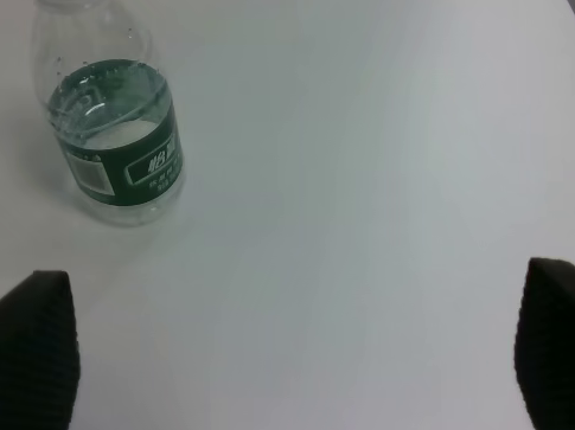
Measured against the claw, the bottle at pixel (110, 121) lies left.
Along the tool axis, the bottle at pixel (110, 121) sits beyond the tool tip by 8 inches.
